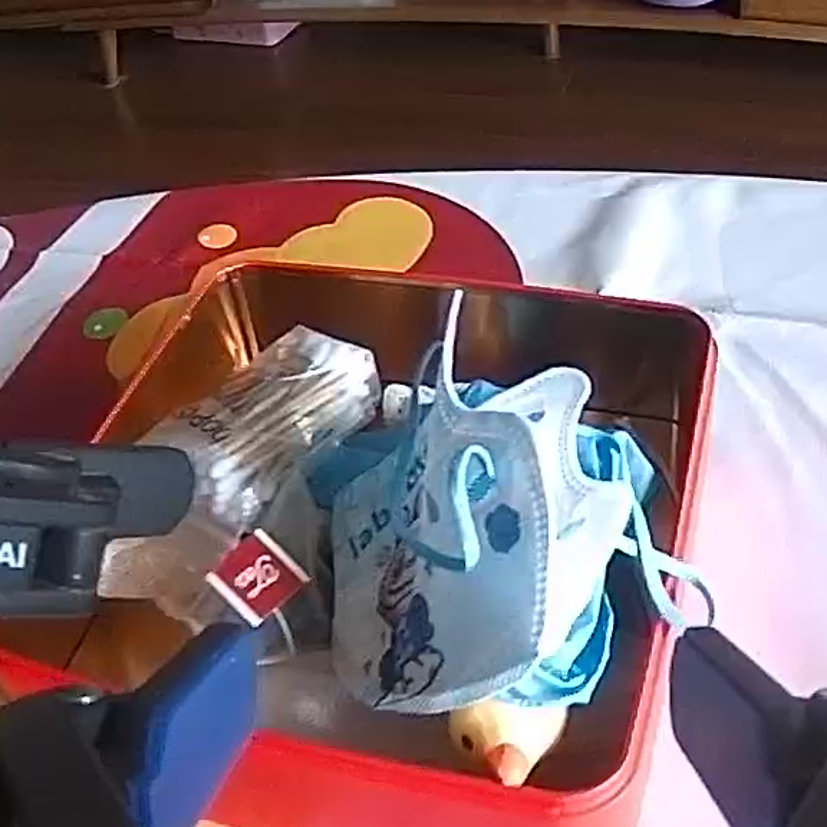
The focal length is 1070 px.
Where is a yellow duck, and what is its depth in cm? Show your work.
Position in the image: (503, 737)
Opposite edges: (450, 736), (552, 747)
Span in pixels = sqrt((552 - 450)**2 + (747 - 736)**2) = 103 px
True span ~ 2.4 cm
Distance = focal length * true span / span in pixels = 1070 * 2.4 / 103 = 24.9 cm
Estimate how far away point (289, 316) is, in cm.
39.5
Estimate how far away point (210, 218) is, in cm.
52.6
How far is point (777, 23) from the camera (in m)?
1.438
